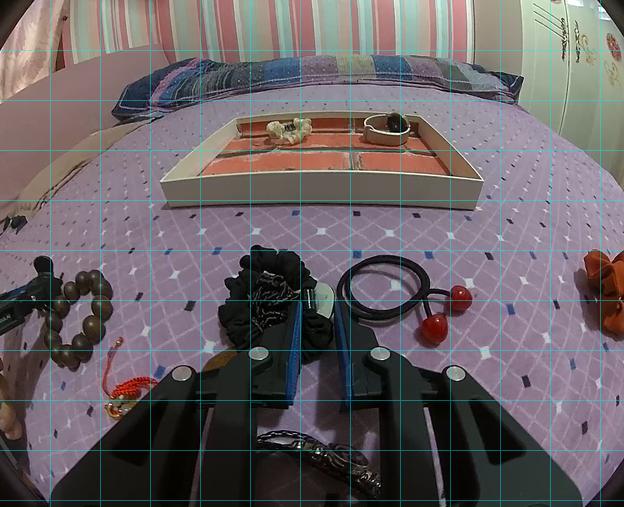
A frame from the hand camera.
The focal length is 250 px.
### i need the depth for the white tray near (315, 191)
8.4 inches

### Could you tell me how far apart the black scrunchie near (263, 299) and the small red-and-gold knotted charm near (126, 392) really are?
4.1 inches

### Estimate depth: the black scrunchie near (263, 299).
4.6 inches

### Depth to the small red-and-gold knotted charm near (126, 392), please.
3.8 inches

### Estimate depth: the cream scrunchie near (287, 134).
13.5 inches

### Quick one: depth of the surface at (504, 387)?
3.5 inches

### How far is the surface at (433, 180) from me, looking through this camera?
7.6 inches

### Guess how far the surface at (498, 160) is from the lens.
11.5 inches

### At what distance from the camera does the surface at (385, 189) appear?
8.1 inches

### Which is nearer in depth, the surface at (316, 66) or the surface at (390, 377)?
the surface at (390, 377)

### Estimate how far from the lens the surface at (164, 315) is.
5.7 inches

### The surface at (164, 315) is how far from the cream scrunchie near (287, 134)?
11.9 inches

